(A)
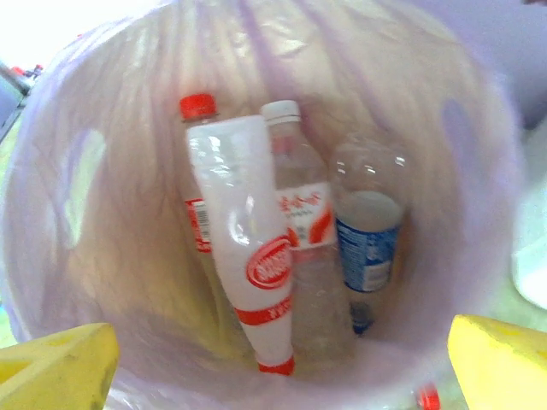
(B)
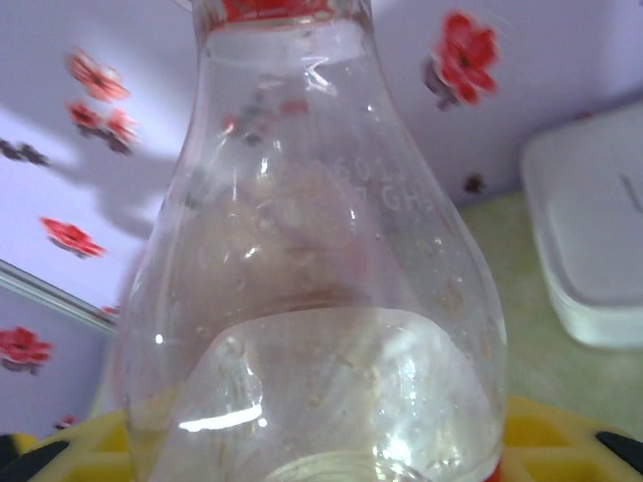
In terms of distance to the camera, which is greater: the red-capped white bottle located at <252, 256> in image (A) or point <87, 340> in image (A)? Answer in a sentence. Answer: I think the red-capped white bottle located at <252, 256> in image (A).
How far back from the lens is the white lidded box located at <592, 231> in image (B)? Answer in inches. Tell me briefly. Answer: Looks like 15.5 inches.
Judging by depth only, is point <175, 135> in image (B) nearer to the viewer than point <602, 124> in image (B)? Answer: no
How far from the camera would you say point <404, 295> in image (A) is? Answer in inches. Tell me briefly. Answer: Approximately 11.0 inches.
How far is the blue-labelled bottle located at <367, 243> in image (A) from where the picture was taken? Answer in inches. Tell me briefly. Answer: Somewhere near 10.6 inches.
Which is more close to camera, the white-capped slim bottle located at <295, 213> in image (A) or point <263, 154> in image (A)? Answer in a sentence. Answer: Point <263, 154> in image (A) is closer.
